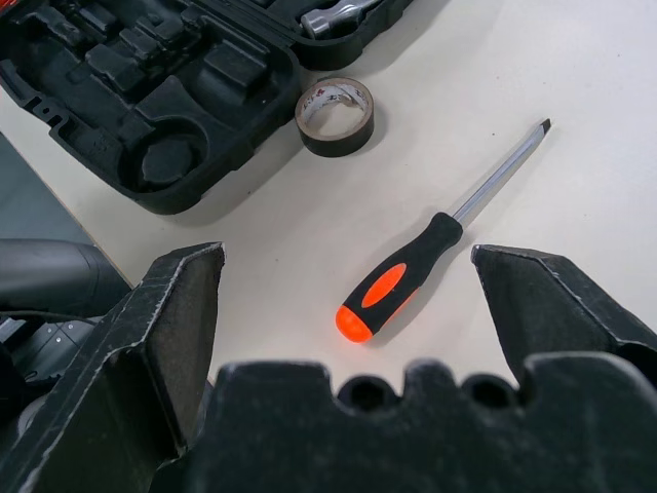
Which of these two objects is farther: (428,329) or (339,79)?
(339,79)

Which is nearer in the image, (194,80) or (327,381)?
(327,381)

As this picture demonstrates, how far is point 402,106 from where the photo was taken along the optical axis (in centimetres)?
25.4

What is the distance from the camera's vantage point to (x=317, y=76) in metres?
0.28

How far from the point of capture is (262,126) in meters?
0.25

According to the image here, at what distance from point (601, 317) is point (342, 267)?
165 mm

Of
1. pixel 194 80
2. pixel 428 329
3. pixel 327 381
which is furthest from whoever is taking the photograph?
pixel 194 80

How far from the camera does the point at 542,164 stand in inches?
8.76

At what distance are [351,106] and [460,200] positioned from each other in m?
0.09

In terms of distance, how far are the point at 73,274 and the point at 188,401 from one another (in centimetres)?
47.4

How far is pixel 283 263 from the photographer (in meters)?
0.23

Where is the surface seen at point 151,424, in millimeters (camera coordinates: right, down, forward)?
(-27, 28, 62)

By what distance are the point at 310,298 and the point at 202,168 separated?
9.6 centimetres

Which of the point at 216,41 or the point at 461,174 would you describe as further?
the point at 216,41

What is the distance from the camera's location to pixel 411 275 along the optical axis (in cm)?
19.5

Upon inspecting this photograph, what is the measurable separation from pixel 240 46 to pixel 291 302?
0.608 ft

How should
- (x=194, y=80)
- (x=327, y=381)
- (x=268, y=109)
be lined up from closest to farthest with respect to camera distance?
(x=327, y=381) → (x=268, y=109) → (x=194, y=80)

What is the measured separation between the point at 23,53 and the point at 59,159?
117mm

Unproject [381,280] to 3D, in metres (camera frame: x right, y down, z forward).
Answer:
(0.026, 0.017, 0.193)

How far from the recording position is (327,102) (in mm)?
262

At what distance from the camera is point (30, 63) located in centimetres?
32.2

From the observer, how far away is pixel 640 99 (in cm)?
23.0

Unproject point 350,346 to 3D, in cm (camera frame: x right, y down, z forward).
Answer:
(1.3, 5.1, 20.6)
